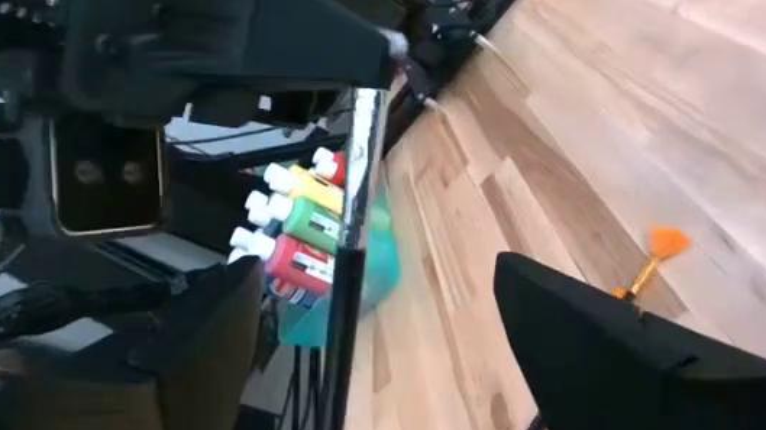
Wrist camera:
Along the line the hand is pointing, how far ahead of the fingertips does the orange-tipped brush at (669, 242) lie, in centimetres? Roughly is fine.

The orange-tipped brush at (669, 242) is 18 centimetres ahead.

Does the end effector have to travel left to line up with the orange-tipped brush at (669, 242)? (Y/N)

N.

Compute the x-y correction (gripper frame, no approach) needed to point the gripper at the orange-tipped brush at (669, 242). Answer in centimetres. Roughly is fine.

Go 20 centimetres right and 8 centimetres down.

